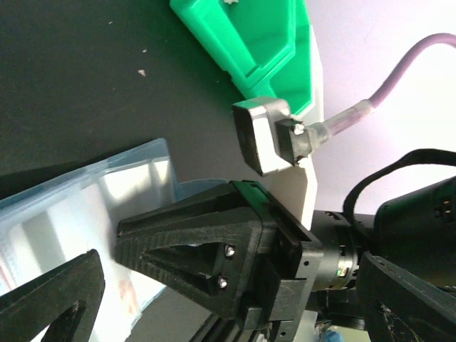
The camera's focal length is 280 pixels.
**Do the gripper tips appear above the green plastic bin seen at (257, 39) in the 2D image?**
no

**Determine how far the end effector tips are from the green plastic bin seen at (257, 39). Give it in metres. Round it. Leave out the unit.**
0.28

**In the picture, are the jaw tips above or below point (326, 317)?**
above

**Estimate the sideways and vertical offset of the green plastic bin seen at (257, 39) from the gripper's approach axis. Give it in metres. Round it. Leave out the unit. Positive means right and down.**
[0.03, -0.07]

